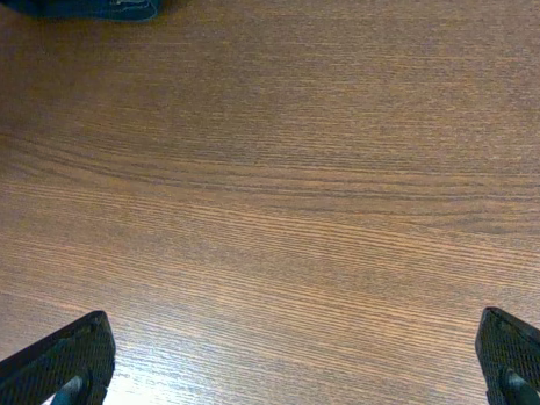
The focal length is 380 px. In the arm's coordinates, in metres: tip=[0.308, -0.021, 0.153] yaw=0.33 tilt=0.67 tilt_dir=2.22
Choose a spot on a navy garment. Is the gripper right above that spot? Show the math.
Navy garment: at (123, 4)
Where the gripper would land: (355, 290)
Gap right in the picture ≈ -0.189 m
Gap up in the picture ≈ 0.231 m
Picture right, in the arm's axes = (cos(yaw), sin(yaw)) = (cos(0.33), sin(0.33)) = (0.946, 0.324)
Picture up, in the arm's axes = (-sin(yaw), cos(yaw)) = (-0.324, 0.946)
Move = gap right × picture right + gap up × picture up = -0.189 × (0.946, 0.324) + 0.231 × (-0.324, 0.946) = (-0.254, 0.157) m
Target = tip + move = (0.308, -0.021) + (-0.254, 0.157) = (0.054, 0.136) m
Length of the move = √((-0.254)² + 0.157²) = 0.299 m
Lined up (within 0.02 m)? 0.299 ≥ 0.02, so no
